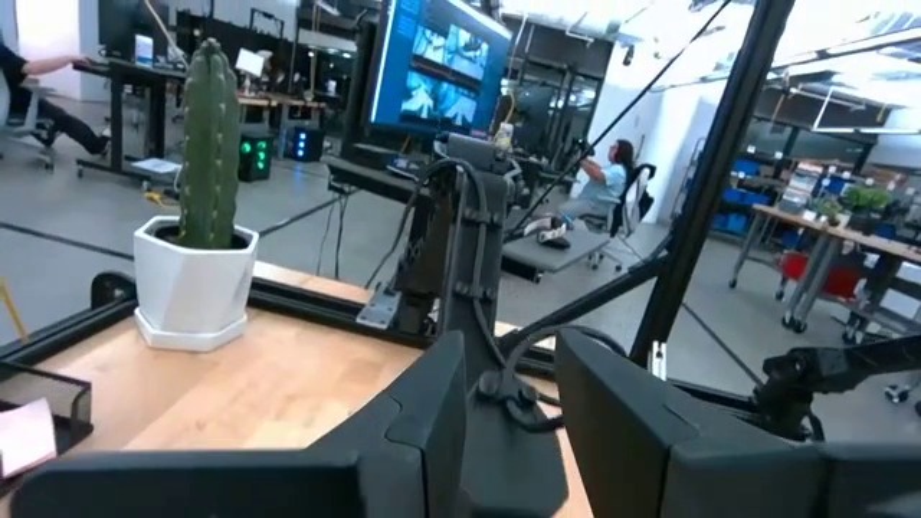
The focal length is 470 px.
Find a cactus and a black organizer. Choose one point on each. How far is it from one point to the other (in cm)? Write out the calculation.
Cactus: pixel (212, 107), depth ≈ 52.8 cm
Black organizer: pixel (30, 383), depth ≈ 42.6 cm
Difference in the image plane ≈ 31.0 cm
Depth difference = 52.8 - 42.6 = 10.2 cm
Straight-line distance = √(difference in the image plane² + depth difference²) = √(31.0² + 10.2²) = 32.6 cm
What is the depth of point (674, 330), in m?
3.497
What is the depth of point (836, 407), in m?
2.874
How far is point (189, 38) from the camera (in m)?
4.464
